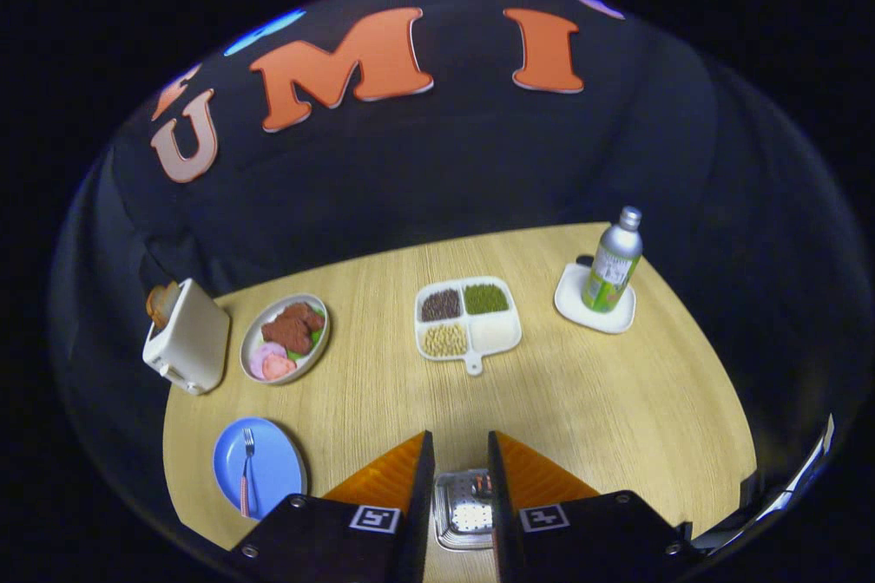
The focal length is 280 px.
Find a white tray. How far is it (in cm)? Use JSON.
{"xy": [506, 316], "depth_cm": 42.4}
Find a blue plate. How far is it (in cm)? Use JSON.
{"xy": [278, 474], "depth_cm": 28.4}
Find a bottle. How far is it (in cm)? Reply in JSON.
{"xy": [621, 244], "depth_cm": 29.6}
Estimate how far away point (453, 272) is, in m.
0.527
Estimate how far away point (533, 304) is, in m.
0.451
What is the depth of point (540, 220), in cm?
61.3
